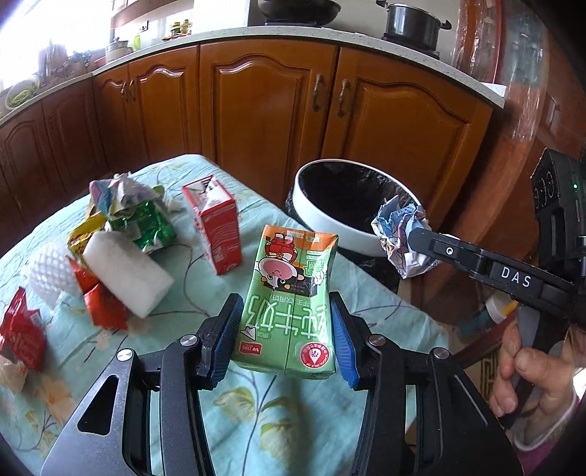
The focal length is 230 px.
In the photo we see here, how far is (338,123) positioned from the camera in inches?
21.75

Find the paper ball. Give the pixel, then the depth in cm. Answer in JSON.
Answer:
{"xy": [400, 238], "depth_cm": 17.5}

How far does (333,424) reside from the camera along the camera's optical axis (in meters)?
0.125

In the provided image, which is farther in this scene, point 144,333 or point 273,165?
point 273,165

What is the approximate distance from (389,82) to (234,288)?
1.921ft

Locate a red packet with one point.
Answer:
(22, 333)

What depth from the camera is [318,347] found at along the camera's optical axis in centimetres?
9.2

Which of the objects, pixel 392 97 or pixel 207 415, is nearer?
pixel 207 415

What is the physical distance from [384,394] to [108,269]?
0.626 feet

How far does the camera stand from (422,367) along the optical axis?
6.2 centimetres

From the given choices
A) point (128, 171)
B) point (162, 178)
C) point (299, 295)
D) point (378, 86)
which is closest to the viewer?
point (299, 295)

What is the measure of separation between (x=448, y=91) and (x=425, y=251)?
53.7 cm

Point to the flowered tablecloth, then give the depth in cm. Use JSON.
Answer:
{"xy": [256, 420], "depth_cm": 12.1}

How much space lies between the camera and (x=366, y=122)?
1.705ft

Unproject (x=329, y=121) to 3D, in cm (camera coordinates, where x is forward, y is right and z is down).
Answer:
(55.8, 13.3, -33.0)

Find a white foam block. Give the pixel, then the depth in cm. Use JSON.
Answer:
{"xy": [125, 271], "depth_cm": 14.5}

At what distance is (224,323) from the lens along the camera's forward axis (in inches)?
3.49

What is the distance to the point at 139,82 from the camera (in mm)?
651

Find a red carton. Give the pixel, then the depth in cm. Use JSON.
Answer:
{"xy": [215, 227], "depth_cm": 17.3}

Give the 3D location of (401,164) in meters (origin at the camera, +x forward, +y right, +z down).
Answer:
(0.553, 0.340, -0.214)

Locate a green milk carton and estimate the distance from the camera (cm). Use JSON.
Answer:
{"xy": [293, 293], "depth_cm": 11.3}

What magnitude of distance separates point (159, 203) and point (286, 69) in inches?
20.93

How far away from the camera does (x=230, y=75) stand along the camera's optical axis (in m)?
0.553
